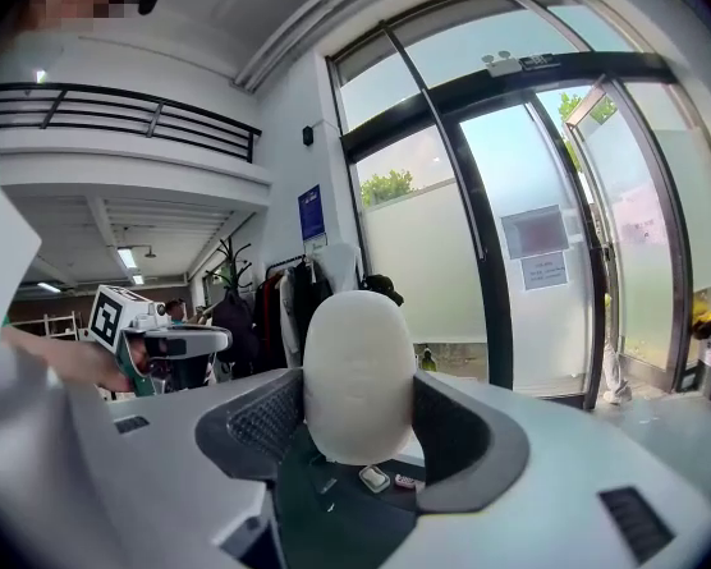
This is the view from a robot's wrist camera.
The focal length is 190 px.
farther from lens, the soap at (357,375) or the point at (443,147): point at (443,147)
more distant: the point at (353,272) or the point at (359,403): point at (353,272)
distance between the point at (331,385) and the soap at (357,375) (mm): 13
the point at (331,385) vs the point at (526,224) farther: point at (526,224)
